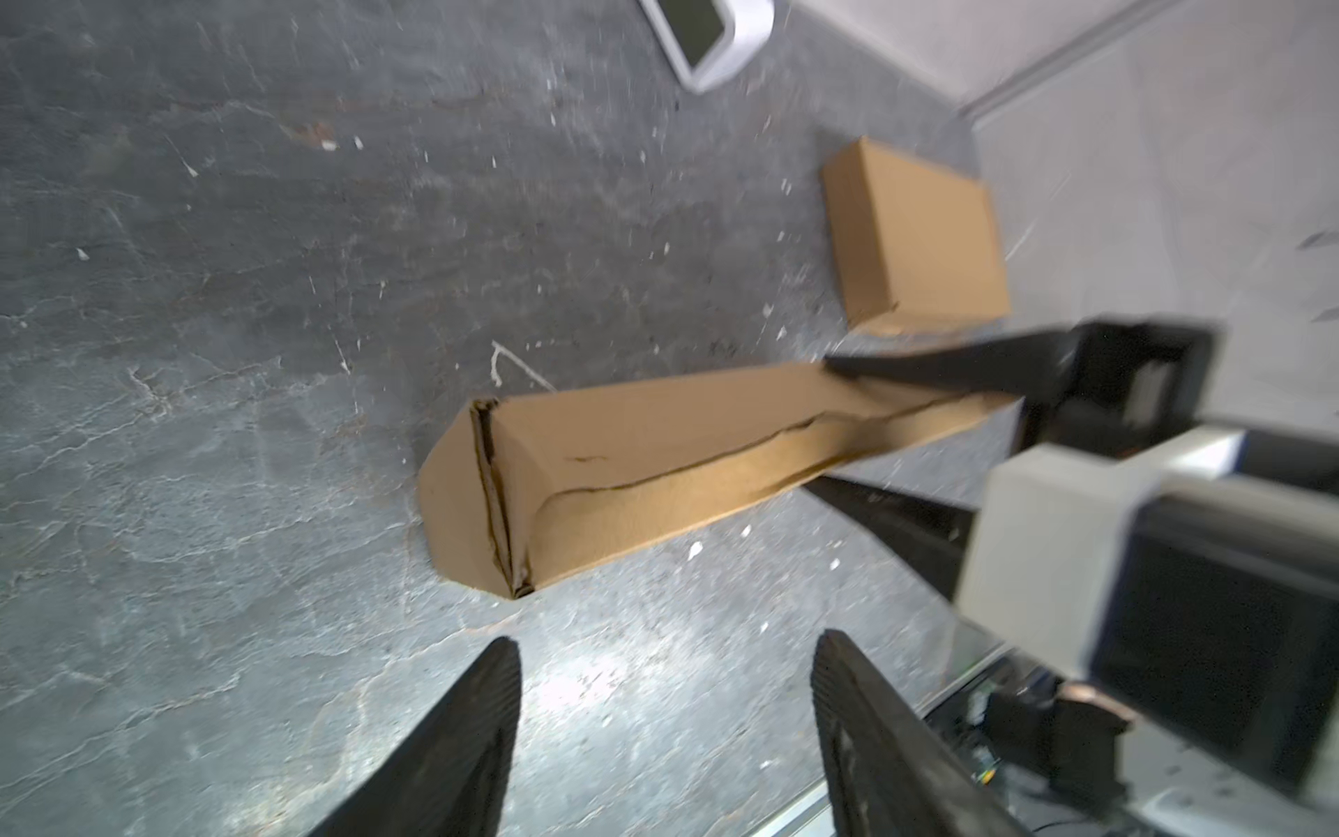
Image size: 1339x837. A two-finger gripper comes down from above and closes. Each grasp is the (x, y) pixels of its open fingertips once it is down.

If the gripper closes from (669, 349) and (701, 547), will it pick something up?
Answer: Yes

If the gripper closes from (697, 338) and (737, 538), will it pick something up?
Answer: Yes

